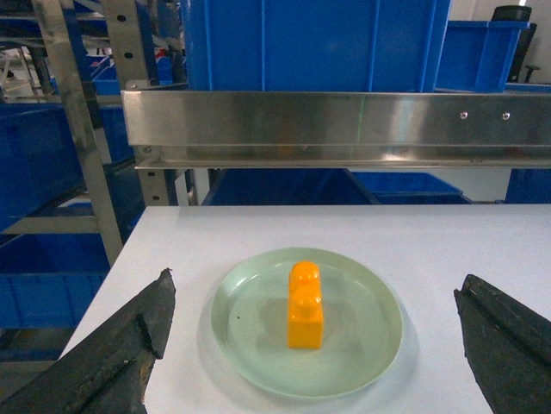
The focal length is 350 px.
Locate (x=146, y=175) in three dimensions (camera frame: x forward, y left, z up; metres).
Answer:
(0.591, 0.231, 0.068)

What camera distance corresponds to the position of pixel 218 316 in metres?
0.33

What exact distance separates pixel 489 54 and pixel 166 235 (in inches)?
35.80

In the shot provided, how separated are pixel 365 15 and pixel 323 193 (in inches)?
24.65

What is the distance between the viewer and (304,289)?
29.6cm

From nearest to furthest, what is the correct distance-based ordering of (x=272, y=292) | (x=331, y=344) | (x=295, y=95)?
(x=331, y=344) → (x=272, y=292) → (x=295, y=95)

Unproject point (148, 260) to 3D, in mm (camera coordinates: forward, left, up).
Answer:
(419, 162, -55)

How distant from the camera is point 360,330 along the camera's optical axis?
0.32 metres

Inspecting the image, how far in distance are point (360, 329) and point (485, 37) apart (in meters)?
0.88

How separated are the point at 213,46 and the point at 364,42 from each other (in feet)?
0.58

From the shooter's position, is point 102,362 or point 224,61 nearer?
point 102,362

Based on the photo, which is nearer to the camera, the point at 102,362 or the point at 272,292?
the point at 102,362

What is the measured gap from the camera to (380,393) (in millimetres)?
273

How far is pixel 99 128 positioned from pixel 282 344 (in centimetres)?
46.9

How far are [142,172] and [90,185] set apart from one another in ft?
0.32

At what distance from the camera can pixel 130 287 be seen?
0.38m

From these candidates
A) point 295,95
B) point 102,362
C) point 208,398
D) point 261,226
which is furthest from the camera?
point 261,226

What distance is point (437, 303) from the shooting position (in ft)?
1.19

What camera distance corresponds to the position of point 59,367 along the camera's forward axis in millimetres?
65

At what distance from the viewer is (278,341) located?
0.31m

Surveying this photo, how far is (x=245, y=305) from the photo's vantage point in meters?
0.35

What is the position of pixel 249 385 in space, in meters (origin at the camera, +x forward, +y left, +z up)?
(0.277, 0.027, -0.137)

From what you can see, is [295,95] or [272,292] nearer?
[272,292]
